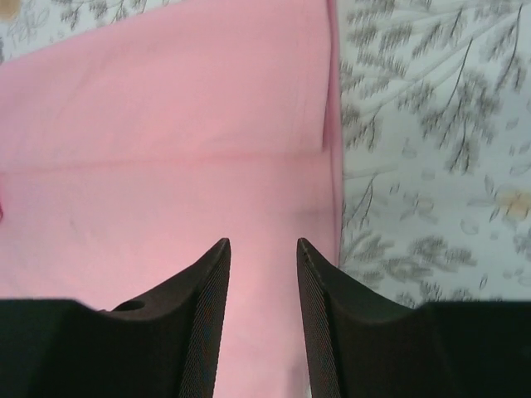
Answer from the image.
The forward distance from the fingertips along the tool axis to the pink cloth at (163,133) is 11.2 cm.
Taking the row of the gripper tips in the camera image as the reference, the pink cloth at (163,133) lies above it.
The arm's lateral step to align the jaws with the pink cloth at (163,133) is 7.5 cm to the left.
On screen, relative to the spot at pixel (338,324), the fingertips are higher.
